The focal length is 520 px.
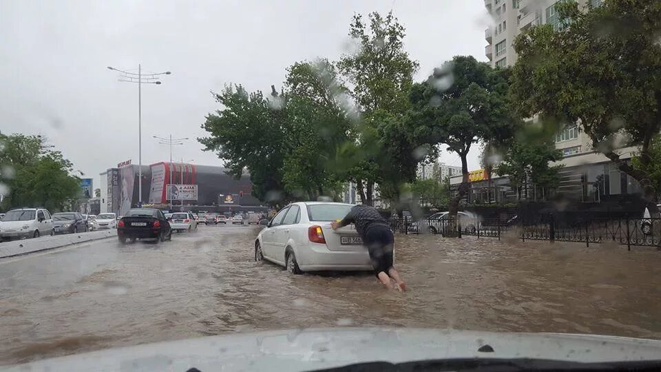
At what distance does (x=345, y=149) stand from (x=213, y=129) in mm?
12100

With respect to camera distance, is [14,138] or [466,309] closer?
[466,309]

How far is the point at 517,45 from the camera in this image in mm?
13844

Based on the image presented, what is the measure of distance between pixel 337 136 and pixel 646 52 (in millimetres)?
19475

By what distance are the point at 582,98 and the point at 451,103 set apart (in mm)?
9346

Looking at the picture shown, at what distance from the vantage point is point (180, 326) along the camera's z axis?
5375 millimetres

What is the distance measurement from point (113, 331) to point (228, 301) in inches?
72.8

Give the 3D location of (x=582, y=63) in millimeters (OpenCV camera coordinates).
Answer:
(5881, -2864, 12148)

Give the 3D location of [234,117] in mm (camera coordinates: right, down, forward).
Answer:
(-6409, -4571, 34781)

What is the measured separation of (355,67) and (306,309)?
25.6 metres

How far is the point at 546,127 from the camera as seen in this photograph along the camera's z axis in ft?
47.1

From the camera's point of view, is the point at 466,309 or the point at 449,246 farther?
the point at 449,246

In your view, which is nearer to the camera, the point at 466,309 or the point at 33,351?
the point at 33,351

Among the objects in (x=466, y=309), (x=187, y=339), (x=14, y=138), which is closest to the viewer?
(x=187, y=339)

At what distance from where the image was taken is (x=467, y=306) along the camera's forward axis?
6.54 m

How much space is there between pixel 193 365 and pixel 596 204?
93.8 ft

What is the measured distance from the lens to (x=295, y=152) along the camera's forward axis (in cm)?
3061

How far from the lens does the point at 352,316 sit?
19.1 ft

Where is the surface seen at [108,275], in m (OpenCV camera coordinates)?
(-4.10, 1.66, 9.62)

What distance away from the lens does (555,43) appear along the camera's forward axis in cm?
1291

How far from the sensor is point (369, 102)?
30.7m

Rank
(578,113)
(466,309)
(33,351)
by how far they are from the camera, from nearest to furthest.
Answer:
(33,351)
(466,309)
(578,113)

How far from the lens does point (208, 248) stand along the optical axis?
16750 mm
